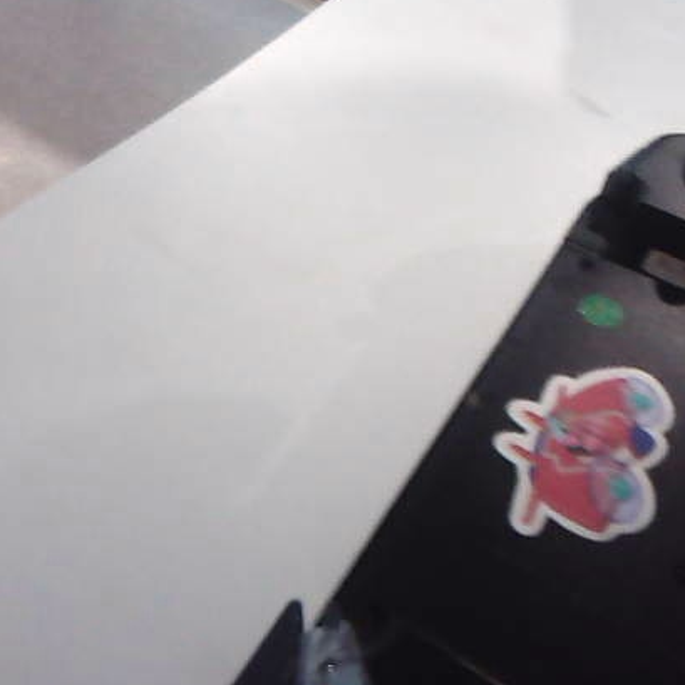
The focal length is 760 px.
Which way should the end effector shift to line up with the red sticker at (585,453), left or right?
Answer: right
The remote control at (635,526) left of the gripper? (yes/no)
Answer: No.
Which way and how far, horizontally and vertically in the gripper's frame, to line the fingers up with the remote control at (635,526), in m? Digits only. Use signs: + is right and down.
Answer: 0.06, 0.03
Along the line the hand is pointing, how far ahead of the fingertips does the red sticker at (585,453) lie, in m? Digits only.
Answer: 0.07
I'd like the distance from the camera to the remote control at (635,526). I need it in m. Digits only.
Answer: 0.15
